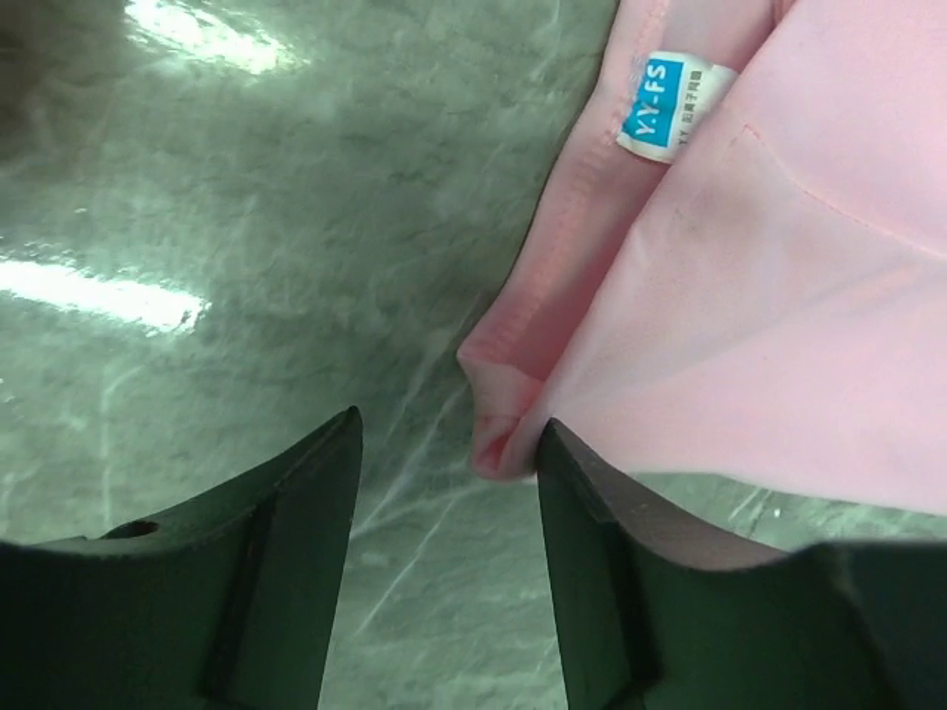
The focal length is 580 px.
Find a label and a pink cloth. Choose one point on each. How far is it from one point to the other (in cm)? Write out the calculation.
Label: at (678, 89), depth ≈ 14.7 cm
Pink cloth: at (728, 311), depth ≈ 17.3 cm
Difference in the image plane ≈ 6.0 cm
Depth difference = 17.3 − 14.7 = 2.6 cm
Straight-line distance = √(difference in the image plane² + depth difference²) = √(6.0² + 2.6²) = 6.5 cm
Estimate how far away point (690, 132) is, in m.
0.15
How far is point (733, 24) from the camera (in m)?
0.15
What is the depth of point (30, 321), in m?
0.13
